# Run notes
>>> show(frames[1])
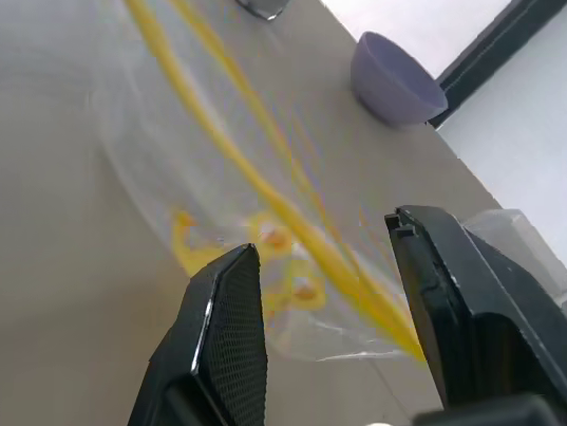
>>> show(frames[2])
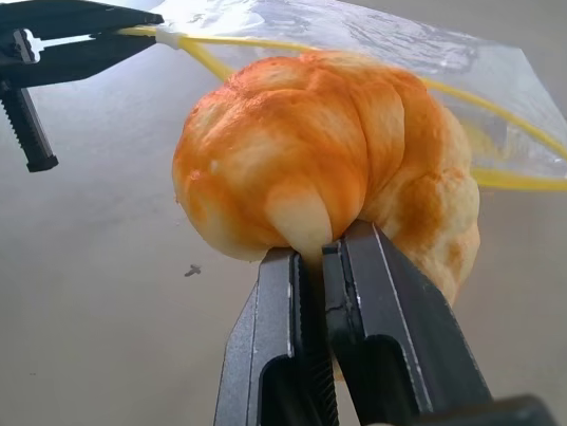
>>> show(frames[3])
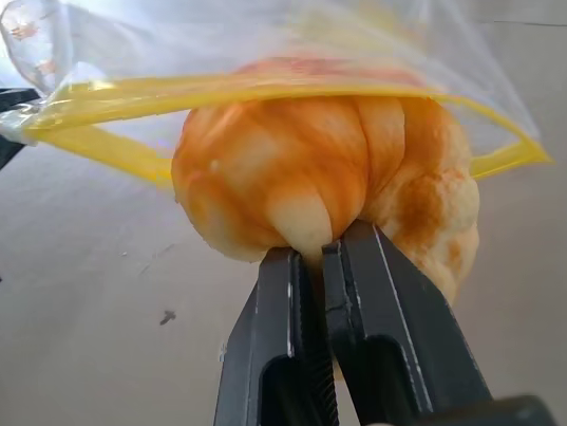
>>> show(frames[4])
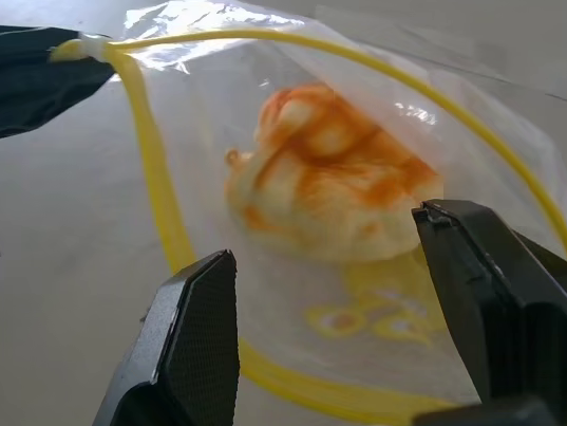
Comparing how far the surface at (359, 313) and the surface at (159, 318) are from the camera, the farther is the surface at (359, 313).
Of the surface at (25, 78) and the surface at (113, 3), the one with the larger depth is the surface at (113, 3).
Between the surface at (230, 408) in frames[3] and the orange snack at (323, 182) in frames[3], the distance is 1.7 inches.
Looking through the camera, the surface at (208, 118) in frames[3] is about 3.6 inches away.
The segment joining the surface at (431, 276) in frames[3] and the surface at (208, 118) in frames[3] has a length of 2.5 inches.
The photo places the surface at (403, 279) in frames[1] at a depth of 3.4 inches.
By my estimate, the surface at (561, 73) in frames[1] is 27.3 inches from the camera.
